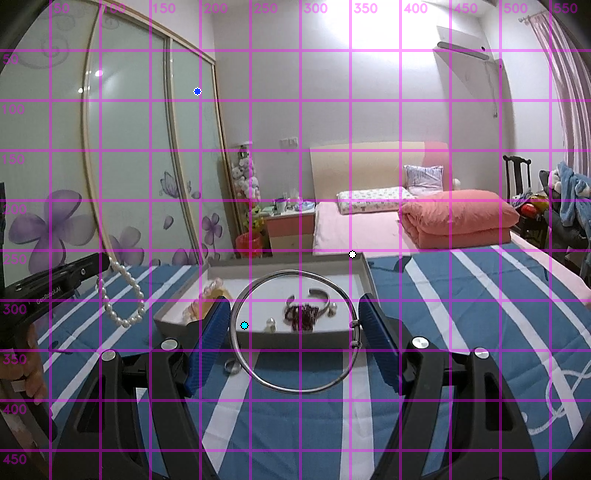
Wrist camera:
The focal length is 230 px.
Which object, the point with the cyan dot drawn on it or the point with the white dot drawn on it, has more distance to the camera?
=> It would be the point with the white dot drawn on it.
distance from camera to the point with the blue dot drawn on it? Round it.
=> 1.6m, roughly.
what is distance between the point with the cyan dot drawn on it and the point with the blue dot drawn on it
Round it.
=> Best guess: 2.2m.
